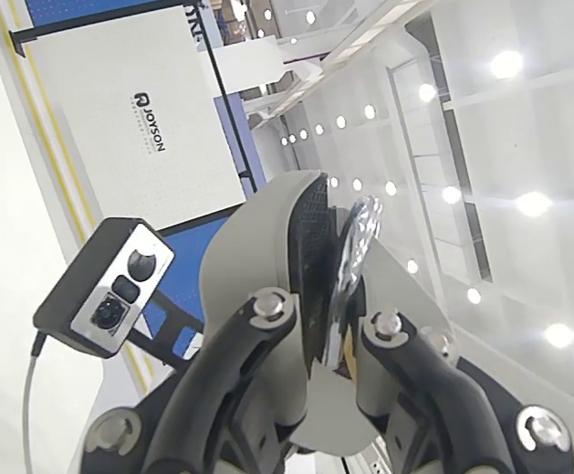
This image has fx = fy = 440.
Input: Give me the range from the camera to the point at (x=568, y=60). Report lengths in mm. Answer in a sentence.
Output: The camera is separated from the point at (x=568, y=60) by 5816 mm.
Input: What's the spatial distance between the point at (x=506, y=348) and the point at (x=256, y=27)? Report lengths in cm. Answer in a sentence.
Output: A straight line from the point at (x=506, y=348) to the point at (x=256, y=27) would be 1143.0 cm long.
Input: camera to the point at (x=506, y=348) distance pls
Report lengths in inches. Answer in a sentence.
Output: The distance from the camera to the point at (x=506, y=348) is 379.6 in.
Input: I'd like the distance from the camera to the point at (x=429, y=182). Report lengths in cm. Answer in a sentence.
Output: Measured from the camera, the point at (x=429, y=182) is 1050.8 cm away.
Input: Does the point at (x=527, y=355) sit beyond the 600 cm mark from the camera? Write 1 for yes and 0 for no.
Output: 1
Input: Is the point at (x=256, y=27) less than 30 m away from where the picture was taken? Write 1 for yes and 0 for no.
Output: 1
